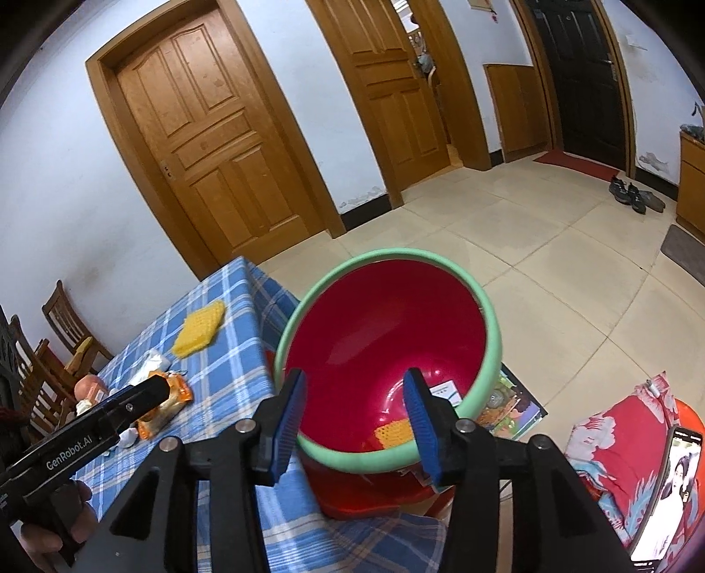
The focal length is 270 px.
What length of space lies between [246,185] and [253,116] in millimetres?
465

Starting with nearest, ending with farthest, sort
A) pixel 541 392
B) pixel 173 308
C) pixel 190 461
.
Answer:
pixel 190 461, pixel 173 308, pixel 541 392

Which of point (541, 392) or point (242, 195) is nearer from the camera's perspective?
point (541, 392)

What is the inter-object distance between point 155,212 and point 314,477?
5.343 feet

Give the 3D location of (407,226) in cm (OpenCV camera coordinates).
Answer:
(31.2, -45.9, 148.6)

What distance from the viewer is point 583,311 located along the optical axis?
0.681m

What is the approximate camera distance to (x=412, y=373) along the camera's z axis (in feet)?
0.363

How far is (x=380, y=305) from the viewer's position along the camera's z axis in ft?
1.225

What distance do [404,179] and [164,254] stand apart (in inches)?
70.01

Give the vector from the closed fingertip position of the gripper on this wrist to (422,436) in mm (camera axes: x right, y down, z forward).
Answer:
(23, 9, -45)

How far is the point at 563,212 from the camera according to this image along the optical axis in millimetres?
1081

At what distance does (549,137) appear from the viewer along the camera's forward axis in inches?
66.16

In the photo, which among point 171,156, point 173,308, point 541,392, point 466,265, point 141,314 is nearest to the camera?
point 173,308

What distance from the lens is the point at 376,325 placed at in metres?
0.399

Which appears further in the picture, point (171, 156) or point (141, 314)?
point (141, 314)

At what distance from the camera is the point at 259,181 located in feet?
5.033

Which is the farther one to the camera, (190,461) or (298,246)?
(298,246)

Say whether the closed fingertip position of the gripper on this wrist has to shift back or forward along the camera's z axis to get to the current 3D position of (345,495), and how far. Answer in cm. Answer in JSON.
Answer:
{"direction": "forward", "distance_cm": 9.8}

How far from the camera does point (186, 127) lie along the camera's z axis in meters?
1.157

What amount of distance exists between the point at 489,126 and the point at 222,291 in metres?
2.224

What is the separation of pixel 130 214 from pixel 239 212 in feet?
2.420

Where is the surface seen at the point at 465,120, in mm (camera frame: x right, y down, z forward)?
(880, -1460, 1618)

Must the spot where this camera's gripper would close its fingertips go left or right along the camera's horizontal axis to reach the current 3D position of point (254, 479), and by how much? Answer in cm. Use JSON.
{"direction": "left", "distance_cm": 3.0}

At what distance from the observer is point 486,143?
5.412 feet

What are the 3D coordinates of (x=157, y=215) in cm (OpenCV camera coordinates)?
(-113.0, -52.9, 120.1)

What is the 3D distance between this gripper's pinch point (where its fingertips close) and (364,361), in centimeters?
30.4

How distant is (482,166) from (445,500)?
2218 mm
